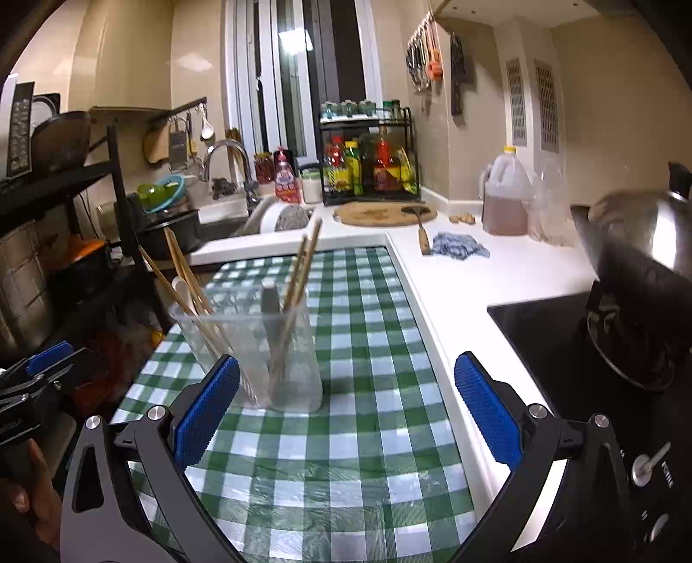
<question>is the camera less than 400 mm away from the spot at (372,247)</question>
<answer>No.</answer>
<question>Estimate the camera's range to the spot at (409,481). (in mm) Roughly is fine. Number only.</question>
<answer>205</answer>
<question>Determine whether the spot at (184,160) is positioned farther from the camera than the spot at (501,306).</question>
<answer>Yes.</answer>
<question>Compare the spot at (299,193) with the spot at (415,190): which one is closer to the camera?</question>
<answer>spot at (415,190)</answer>
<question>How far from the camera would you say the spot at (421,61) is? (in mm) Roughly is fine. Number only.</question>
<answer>688</answer>
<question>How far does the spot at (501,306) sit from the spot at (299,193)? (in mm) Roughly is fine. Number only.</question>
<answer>1067</answer>
